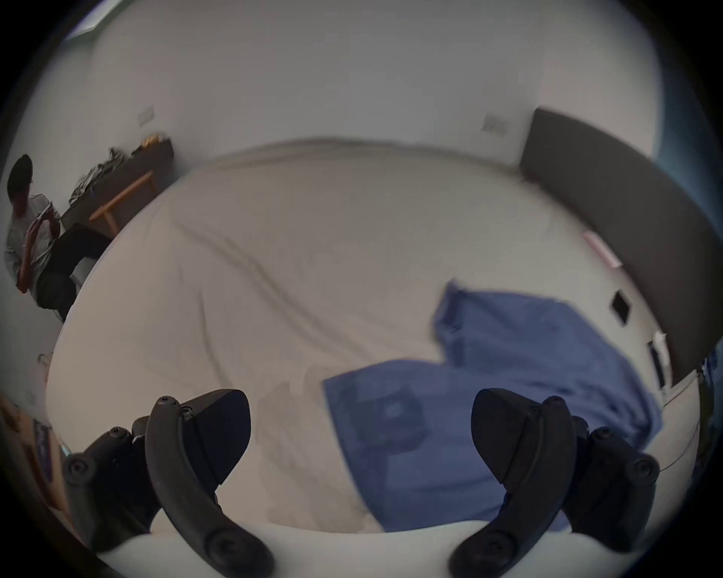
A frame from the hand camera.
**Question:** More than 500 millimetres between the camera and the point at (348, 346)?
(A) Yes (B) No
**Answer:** (B) No

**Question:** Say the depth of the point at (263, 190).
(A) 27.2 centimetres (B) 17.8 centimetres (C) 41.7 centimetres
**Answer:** (C) 41.7 centimetres

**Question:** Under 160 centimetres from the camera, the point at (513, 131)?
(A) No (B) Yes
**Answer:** (B) Yes

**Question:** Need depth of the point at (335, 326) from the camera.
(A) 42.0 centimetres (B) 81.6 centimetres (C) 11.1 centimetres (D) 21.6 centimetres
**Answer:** (D) 21.6 centimetres

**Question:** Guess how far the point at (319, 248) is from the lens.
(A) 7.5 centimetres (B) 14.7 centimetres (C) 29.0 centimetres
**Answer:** (C) 29.0 centimetres

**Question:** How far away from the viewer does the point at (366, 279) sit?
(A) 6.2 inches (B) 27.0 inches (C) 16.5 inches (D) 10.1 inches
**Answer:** (D) 10.1 inches

